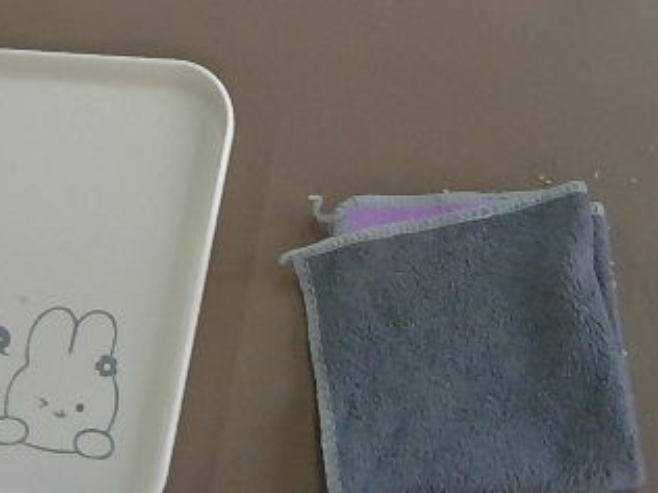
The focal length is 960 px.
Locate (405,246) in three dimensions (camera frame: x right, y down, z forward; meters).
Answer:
(0.032, 0.000, 0.414)

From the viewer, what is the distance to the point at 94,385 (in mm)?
431

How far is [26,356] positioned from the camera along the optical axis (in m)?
0.440

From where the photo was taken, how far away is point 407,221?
1.371 feet

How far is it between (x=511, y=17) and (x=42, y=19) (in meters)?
0.237

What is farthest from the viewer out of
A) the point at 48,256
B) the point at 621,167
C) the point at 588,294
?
the point at 48,256

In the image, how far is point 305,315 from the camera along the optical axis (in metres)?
0.424

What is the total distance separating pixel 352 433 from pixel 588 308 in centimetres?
10.6

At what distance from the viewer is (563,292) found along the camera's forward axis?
39.1 centimetres

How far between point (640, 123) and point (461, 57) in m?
0.085

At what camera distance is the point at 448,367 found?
0.399m

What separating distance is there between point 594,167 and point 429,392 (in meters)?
0.121

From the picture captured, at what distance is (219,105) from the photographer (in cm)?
44.7

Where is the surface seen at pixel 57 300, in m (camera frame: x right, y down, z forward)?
(-0.125, 0.025, 0.444)

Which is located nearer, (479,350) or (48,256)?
(479,350)

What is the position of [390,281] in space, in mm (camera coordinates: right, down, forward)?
(26, 15, 411)

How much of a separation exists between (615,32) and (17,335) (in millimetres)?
306

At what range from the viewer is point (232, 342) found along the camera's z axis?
1.400 ft

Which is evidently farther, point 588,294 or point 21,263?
point 21,263

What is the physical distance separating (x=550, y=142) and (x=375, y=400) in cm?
13.6

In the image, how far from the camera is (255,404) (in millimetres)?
418

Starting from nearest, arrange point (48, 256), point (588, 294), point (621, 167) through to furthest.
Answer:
point (588, 294), point (621, 167), point (48, 256)
